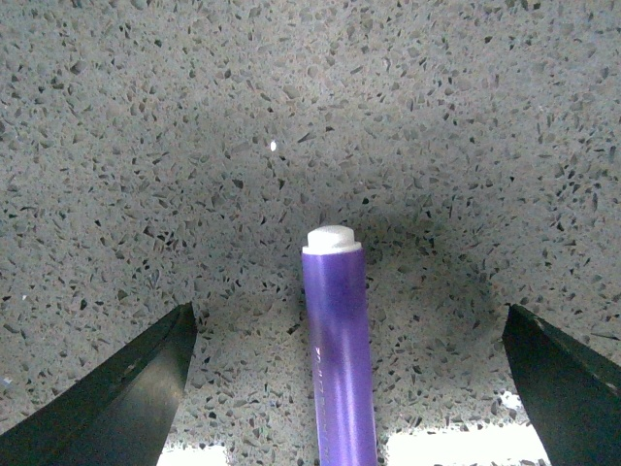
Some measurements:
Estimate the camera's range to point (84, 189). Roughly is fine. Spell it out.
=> One hundred seven millimetres.
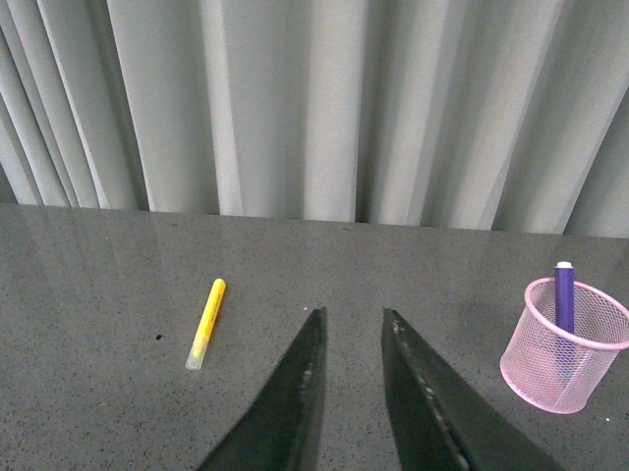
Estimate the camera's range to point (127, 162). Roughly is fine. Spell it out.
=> Six hundred seventy-three millimetres.
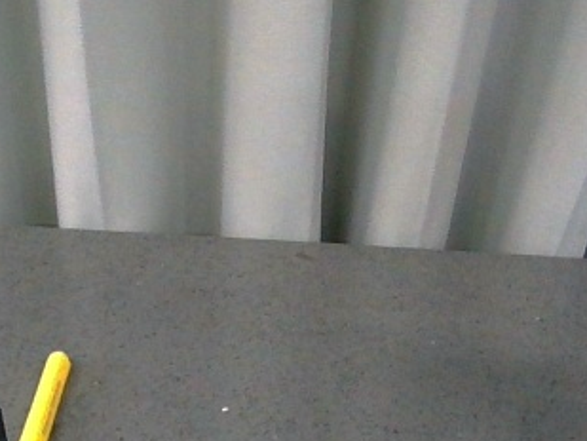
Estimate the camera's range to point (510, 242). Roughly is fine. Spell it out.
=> Seven hundred four millimetres.
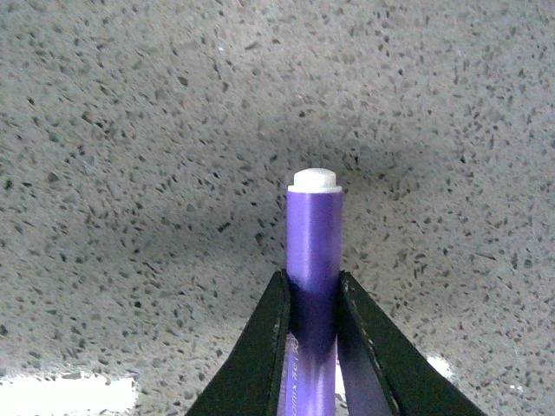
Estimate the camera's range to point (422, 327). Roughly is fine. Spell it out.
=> One hundred seventeen millimetres.
